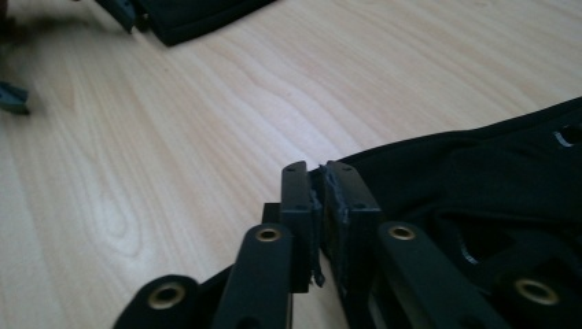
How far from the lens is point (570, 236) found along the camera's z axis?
0.382ft

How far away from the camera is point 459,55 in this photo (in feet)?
0.69

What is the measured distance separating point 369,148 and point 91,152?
0.16m

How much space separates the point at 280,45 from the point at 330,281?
169 millimetres

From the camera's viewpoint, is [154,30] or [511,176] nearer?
[511,176]

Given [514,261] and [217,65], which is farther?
[217,65]

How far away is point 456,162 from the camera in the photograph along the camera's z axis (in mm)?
155

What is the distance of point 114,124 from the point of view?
184 millimetres

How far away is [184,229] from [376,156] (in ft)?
0.34

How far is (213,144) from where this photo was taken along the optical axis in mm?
174

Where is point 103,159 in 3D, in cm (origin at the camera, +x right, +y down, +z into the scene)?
(-10.8, -0.3, 17.1)

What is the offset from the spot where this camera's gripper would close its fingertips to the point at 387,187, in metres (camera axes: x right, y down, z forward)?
(0.039, 0.005, 0.034)

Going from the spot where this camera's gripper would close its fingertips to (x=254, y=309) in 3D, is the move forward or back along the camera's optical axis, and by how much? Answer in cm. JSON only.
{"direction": "back", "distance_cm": 6.4}

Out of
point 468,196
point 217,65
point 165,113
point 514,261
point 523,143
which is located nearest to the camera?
point 514,261

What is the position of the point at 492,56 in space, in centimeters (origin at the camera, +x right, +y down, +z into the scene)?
(14.2, -7.6, 20.8)

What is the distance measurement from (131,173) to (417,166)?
0.15 metres

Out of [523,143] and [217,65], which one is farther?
[217,65]

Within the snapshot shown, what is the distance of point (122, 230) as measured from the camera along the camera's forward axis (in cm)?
14.8

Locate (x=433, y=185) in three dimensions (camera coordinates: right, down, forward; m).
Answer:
(0.069, 0.010, 0.144)

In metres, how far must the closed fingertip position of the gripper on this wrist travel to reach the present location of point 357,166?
0.05

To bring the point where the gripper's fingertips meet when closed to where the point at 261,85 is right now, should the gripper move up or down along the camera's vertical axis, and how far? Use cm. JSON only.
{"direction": "up", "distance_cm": 5.9}

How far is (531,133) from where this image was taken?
0.537 ft

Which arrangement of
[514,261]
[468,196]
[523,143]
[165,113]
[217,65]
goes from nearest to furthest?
[514,261] → [468,196] → [523,143] → [165,113] → [217,65]

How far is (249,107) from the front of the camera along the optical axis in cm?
18.8

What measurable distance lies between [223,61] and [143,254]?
13.9 centimetres

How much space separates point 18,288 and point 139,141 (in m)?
0.09

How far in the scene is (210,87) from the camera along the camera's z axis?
20.0cm
